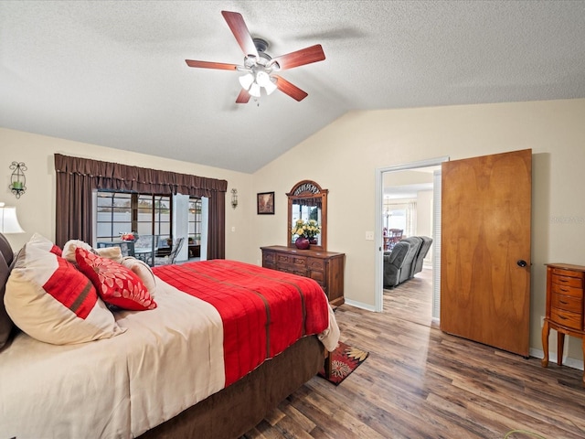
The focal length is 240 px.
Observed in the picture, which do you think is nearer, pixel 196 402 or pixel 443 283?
pixel 196 402

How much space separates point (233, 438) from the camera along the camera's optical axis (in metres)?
1.37

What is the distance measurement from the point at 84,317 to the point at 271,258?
3.40 meters

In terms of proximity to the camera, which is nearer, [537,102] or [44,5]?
[44,5]

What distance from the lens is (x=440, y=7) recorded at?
1.51 m

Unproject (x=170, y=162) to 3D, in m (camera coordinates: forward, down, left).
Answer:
(4.18, -0.99, 2.12)

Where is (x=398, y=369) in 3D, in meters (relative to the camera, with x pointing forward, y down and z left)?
(2.16, 1.34, -0.95)

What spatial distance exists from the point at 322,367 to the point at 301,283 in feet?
2.39

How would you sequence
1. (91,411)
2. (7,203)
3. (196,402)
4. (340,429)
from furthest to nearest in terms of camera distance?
(7,203), (340,429), (196,402), (91,411)

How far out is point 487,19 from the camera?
1531 mm

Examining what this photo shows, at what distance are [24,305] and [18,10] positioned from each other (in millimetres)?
2032

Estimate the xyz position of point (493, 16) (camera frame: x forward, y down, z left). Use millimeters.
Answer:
(1505, -1267, -1255)

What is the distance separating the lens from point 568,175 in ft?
7.40

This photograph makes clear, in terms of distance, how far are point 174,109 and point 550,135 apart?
4063mm

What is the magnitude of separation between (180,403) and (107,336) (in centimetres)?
46

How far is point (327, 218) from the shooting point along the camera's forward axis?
160 inches

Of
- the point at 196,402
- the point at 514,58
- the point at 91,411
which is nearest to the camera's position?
the point at 91,411

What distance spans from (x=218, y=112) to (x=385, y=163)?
241 centimetres

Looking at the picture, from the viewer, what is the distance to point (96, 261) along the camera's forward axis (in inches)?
54.9

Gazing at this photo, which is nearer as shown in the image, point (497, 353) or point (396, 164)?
point (497, 353)

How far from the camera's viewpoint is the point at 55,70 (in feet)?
7.06

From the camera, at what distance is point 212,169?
15.6 feet

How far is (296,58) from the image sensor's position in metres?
1.81
